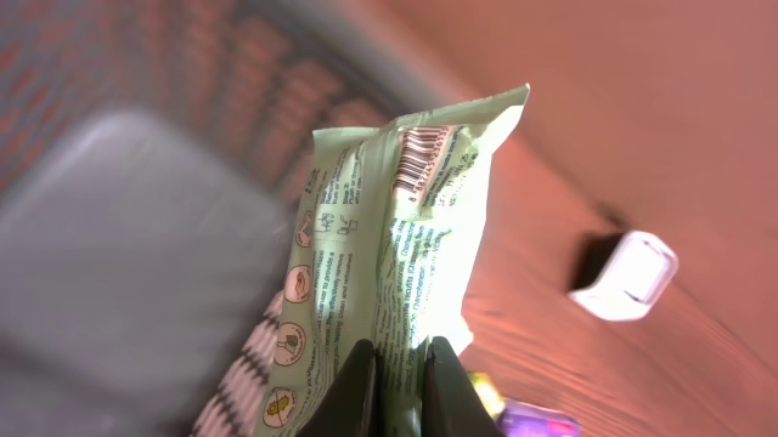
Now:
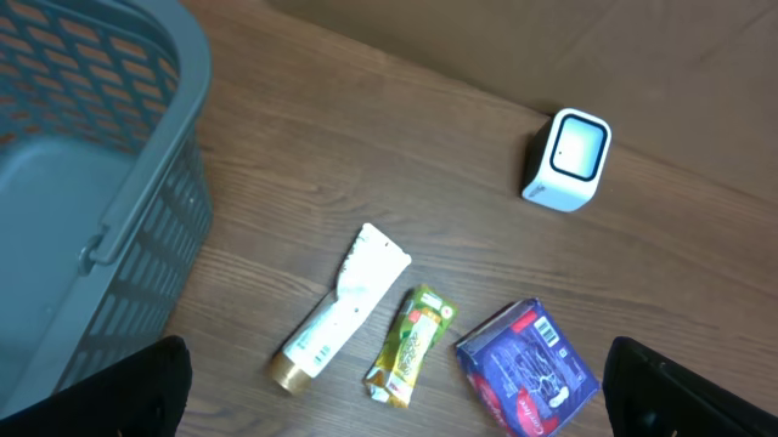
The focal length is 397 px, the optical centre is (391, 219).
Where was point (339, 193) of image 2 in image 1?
hidden
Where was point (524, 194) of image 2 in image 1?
[576, 295]
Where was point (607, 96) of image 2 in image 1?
[673, 225]
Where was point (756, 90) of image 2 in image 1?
out of view
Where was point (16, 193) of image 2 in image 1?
[83, 171]
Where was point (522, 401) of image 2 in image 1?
out of view
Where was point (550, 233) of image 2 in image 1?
[583, 335]
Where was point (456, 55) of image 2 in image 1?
[556, 139]
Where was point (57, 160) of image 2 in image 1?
[138, 142]
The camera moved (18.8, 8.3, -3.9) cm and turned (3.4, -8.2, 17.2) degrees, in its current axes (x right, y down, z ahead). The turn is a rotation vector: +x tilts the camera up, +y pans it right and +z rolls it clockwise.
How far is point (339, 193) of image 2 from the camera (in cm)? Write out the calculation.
Match in image 1: hidden, so can't triangulate
Depth by eye ≈ 53.2 cm
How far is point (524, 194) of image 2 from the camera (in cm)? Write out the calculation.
Match in image 1: (576, 295)
Lens distortion: small
Corrected for the turn = (576, 295) rotated by (-3.4, 8.2, -17.2) degrees = (672, 254)
Parallax in x = 672 - 524 = 148 px
Pixels from centre = 672 - 391 = 281 px
Depth = (focal length · move right - pixels from centre · move ahead) / parallax = (397 · 18.8 - 281 · (-3.9)) / 148 = (7463.6 - (-1095.9)) / 148 = 8559.5 / 148 = 57.8 cm
